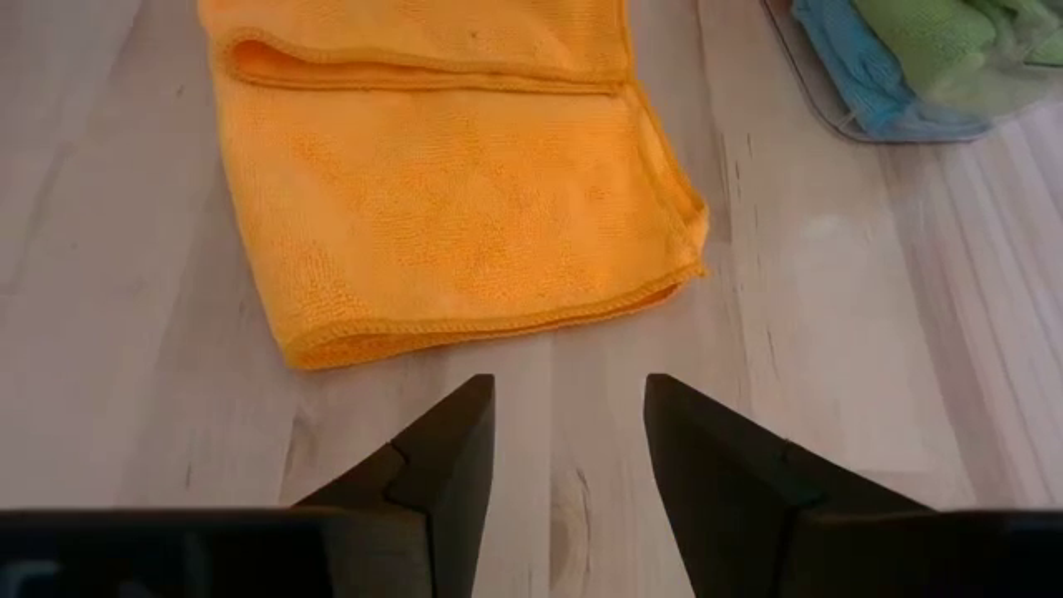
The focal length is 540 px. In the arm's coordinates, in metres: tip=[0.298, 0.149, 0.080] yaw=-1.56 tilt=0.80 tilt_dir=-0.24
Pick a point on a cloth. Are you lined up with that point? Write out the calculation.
Cloth: pixel (894, 118)
Where the gripper would land, going straight down: (490, 457)
Gap right in the image ≈ 0.225 m
Gap up in the image ≈ 0.193 m
Image right, in the arm's axes = (cos(yaw), sin(yaw)) = (cos(-1.56), sin(-1.56)) = (0.011, -1.000)
Image up, in the arm's axes = (-sin(yaw), cos(yaw)) = (1.000, 0.011)
Move = gap right · image right + gap up · image up = 0.225 · (0.011, -1.000) + 0.193 · (1.000, 0.011) = (0.195, -0.223) m
New position = tip + move = (0.298, 0.149) + (0.195, -0.223) = (0.493, -0.074) m
Length of the move = √(0.195² + (-0.223)²) = 0.296 m
Lined up (within 0.02 m)? 0.296 ≥ 0.02, so no
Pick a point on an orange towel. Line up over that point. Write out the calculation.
Orange towel: pixel (470, 206)
Where the gripper would land, going straight down: (490, 457)
Gap right in the image ≈ -0.012 m
Gap up in the image ≈ 0.101 m
Image right, in the arm's axes = (cos(yaw), sin(yaw)) = (cos(-1.56), sin(-1.56)) = (0.011, -1.000)
Image up, in the arm's axes = (-sin(yaw), cos(yaw)) = (1.000, 0.011)
Move = gap right · image right + gap up · image up = -0.012 · (0.011, -1.000) + 0.101 · (1.000, 0.011) = (0.101, 0.013) m
New position = tip + move = (0.298, 0.149) + (0.101, 0.013) = (0.399, 0.162) m
Length of the move = √(0.101² + 0.013²) = 0.102 m
Already lined up (within 0.02 m)? 0.102 ≥ 0.02, so no
